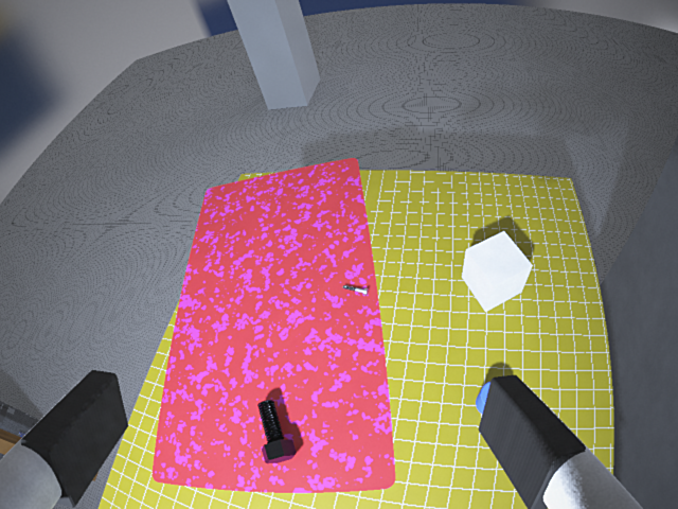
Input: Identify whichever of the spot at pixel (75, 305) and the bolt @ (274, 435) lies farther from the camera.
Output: the spot at pixel (75, 305)
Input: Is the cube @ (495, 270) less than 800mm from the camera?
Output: yep
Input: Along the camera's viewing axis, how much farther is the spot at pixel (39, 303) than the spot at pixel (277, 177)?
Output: about 1220mm
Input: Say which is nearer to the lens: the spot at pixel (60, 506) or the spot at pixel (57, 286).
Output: the spot at pixel (60, 506)
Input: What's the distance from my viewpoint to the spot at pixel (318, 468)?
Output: about 346mm
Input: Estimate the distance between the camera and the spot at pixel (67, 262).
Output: about 2047mm
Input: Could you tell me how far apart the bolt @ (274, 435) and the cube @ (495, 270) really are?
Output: about 294mm
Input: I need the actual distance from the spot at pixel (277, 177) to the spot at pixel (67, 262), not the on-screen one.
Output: about 2229mm
